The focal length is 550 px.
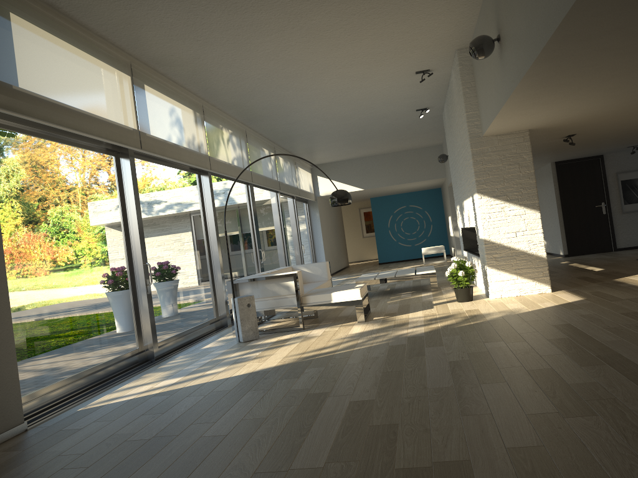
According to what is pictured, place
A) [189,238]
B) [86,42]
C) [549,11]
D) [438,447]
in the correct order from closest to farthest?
[438,447] < [549,11] < [86,42] < [189,238]

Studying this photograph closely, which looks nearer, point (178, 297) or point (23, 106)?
point (23, 106)

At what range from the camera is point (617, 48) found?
3.66 metres

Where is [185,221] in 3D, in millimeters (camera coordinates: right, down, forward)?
(-1617, -129, 6717)

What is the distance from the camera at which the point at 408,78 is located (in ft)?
25.2

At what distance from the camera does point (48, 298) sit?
4.22 metres

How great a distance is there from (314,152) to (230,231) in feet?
17.2

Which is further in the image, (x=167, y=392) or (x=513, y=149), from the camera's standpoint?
(x=513, y=149)

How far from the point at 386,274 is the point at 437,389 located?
571 cm

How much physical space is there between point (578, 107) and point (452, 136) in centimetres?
328

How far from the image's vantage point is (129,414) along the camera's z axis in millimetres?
3560

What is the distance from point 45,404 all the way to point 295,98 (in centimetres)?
531

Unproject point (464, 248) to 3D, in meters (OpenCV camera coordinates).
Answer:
(2.59, 0.30, 9.82)

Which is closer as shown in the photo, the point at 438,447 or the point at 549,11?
the point at 438,447

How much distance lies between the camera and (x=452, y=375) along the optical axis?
3470 mm

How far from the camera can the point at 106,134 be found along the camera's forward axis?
4.90 metres

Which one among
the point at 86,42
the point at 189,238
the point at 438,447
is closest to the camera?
the point at 438,447

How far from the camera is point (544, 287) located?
6.53m

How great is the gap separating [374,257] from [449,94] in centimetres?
1380

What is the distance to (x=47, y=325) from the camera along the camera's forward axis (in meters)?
4.17

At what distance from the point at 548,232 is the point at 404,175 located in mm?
3887

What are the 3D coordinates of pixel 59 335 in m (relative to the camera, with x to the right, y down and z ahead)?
(-2.01, 0.80, 4.29)

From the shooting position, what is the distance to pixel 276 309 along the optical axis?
20.7 feet
